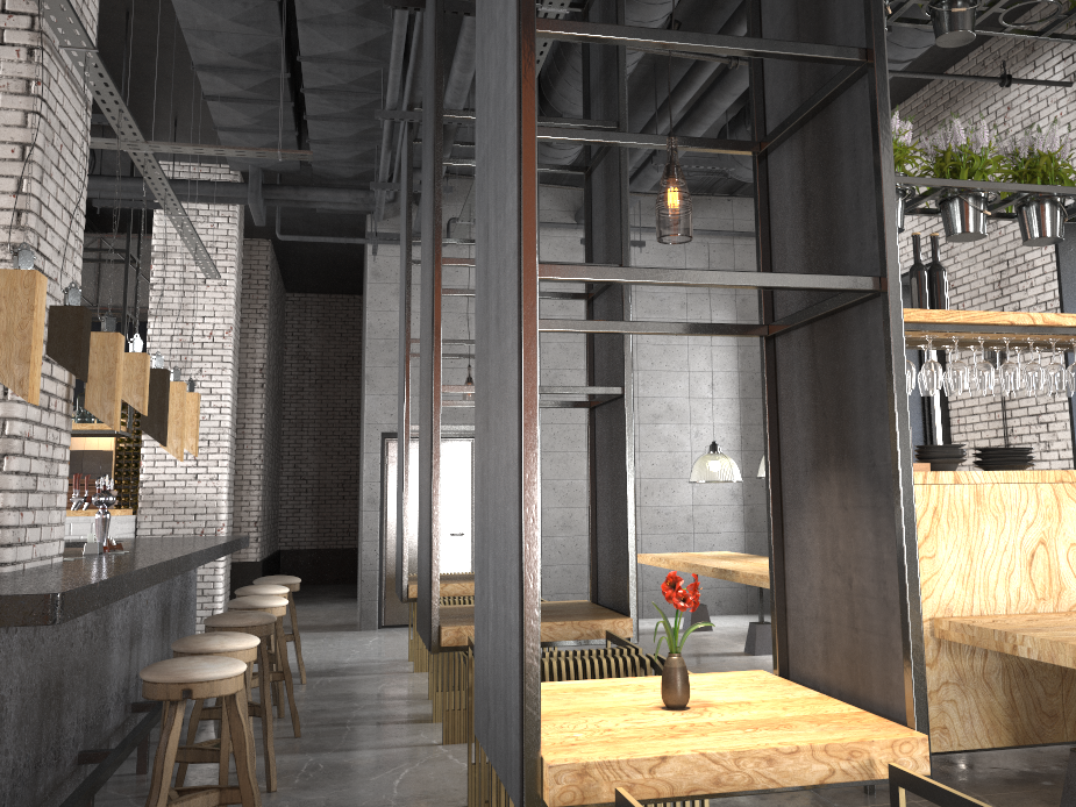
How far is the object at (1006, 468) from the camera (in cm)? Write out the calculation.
Edge pixels: (973, 466), (1033, 464)
True size ≈ 30.6 cm
Size in the image = sqrt((1033 - 973)^2 + (466 - 464)^2) = 60 px
Focal length ≈ 1030 px
Depth = focal length * true size / size in the image = 1030 * 30.6 / 60 = 525.3 cm
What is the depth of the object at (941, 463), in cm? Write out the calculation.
Edge pixels: (918, 460), (965, 460)
True size ≈ 24.2 cm
Size in the image = 965 - 918 = 47 px
Depth = focal length * true size / size in the image = 1030 * 24.2 / 47 = 530.3 cm
